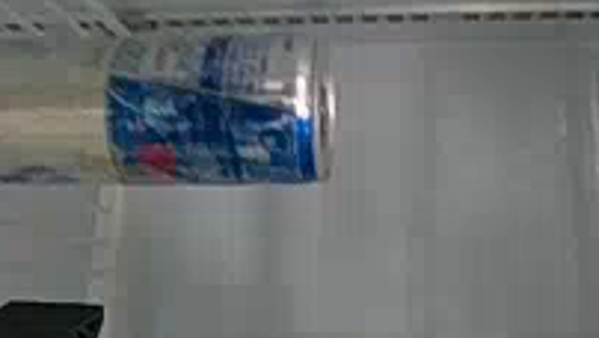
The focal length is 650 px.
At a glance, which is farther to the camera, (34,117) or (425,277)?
(425,277)

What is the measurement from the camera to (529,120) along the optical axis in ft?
1.18

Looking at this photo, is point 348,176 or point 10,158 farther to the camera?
point 348,176

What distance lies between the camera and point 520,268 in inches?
13.74

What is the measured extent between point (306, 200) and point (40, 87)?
0.607ft

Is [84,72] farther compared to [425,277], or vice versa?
[425,277]

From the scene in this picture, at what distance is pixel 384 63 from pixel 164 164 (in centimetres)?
19.3

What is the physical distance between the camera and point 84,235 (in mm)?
368

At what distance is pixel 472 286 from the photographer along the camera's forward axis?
35.1cm

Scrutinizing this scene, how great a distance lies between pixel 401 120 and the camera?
1.211ft

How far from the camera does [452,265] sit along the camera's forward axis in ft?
1.16

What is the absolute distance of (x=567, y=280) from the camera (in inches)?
13.55

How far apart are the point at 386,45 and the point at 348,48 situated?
0.90 inches

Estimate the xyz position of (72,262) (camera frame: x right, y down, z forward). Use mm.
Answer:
(-122, 50, 363)

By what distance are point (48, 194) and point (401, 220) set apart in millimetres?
193

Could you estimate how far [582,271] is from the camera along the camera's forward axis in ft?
1.13

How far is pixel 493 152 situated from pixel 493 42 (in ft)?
0.21

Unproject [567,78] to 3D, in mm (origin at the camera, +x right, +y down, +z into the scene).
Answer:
(154, -52, 358)

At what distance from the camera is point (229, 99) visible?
20.5 cm

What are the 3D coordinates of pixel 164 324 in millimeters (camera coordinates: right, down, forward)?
(-74, 86, 372)

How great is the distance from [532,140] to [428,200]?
0.07 m
